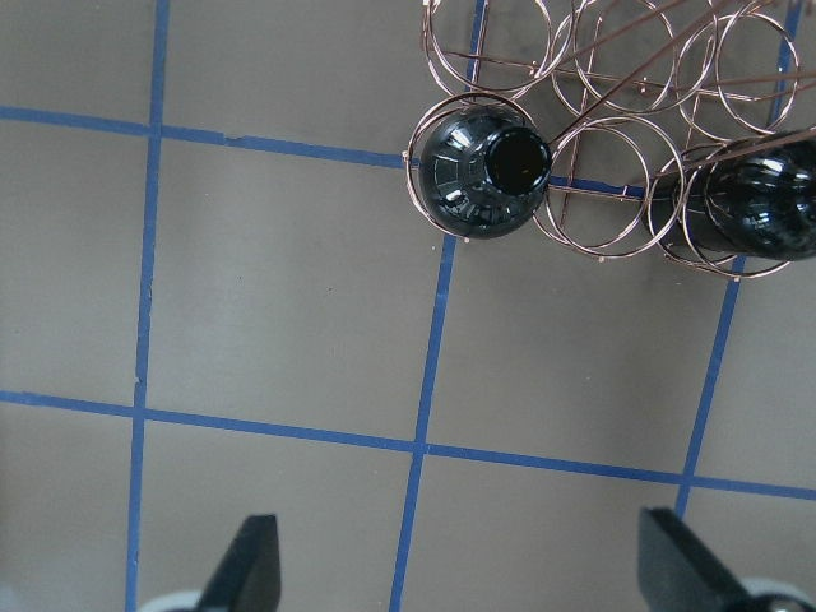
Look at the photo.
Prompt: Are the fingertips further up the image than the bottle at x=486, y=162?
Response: No.

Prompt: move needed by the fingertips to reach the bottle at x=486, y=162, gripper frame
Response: 1.6 centimeters right, then 10.7 centimeters up, then 7.3 centimeters forward.

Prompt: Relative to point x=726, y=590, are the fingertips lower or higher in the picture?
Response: Higher.

